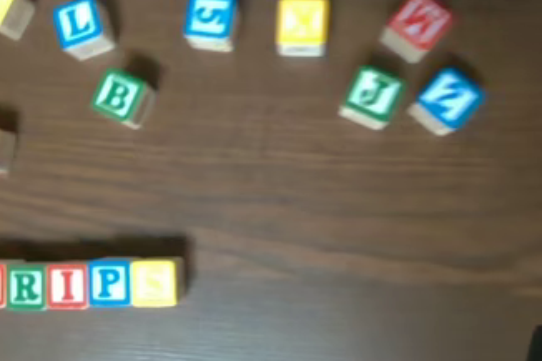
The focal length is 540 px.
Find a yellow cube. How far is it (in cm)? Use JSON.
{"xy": [157, 273], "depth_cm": 36.0}
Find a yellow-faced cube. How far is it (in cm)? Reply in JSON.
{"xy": [303, 10], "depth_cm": 35.3}
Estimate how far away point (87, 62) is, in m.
0.405
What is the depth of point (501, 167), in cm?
36.2
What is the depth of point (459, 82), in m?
0.338
